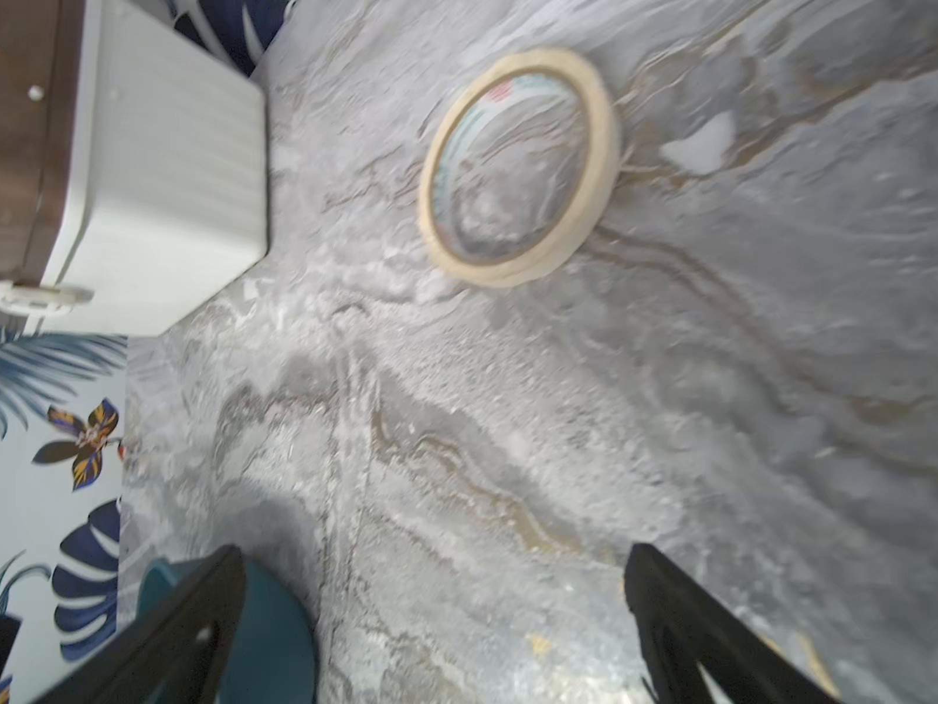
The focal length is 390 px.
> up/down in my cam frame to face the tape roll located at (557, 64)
Up.
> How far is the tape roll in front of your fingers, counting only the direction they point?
Approximately 13.5cm.
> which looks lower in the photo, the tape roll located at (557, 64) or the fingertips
The fingertips.
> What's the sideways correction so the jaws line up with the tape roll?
Right: 4.8cm.
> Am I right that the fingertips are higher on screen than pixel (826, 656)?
Yes.
